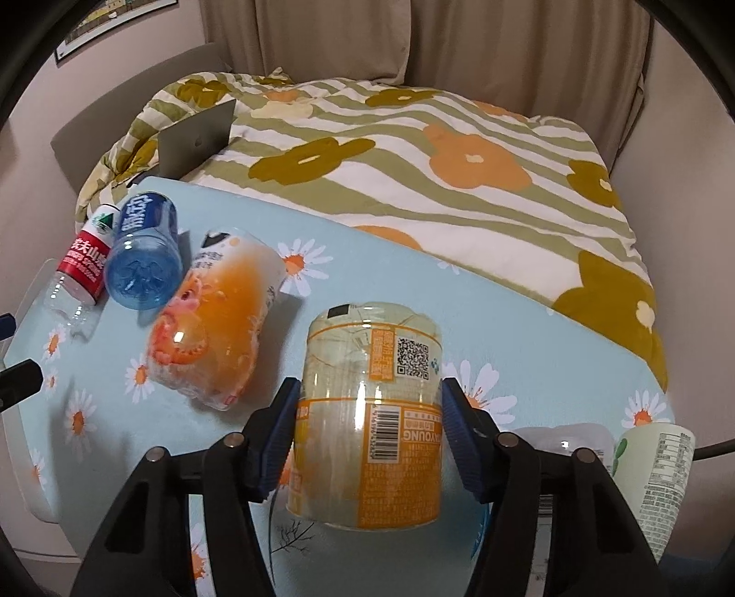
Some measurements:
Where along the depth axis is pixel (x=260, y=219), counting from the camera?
22.5cm.
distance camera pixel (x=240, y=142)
71.2cm.
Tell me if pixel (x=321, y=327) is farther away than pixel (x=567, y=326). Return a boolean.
False
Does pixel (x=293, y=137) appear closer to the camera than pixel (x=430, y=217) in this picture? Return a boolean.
False
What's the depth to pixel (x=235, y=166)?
62.0cm.
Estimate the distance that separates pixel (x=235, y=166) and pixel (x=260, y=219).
56.6cm.
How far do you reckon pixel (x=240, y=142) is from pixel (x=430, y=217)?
70.3cm.
